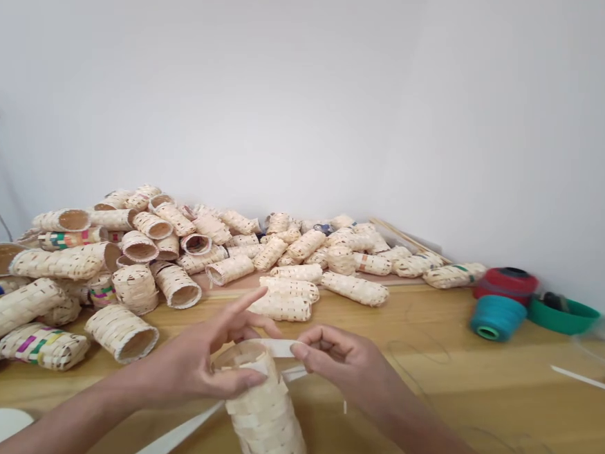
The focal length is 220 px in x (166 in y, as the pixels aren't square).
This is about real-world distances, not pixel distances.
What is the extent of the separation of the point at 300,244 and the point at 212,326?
374mm

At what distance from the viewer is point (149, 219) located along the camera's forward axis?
1.374 feet

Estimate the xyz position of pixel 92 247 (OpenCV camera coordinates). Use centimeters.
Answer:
(-40.7, 5.5, 34.3)

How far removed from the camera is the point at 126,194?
0.485 metres

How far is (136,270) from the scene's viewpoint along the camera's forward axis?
331 millimetres

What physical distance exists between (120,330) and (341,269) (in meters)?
0.434

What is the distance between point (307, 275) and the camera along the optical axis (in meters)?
0.500

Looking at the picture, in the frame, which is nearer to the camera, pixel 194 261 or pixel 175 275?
pixel 175 275

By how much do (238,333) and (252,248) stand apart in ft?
1.202

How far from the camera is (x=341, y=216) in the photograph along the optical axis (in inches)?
28.60

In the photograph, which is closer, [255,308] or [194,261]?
[255,308]

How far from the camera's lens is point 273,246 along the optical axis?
556mm

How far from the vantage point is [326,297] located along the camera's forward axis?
0.490 metres

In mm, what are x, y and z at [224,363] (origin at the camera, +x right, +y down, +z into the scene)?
(-78, 181, 212)

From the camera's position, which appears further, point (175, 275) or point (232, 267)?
point (232, 267)

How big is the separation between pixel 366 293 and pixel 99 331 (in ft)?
1.472

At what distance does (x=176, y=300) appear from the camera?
0.396 m

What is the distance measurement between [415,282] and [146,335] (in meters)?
0.574

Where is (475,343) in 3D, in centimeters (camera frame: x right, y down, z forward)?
(25.3, 23.7, 42.7)

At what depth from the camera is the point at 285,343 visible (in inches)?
9.10

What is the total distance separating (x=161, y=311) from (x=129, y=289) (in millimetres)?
92
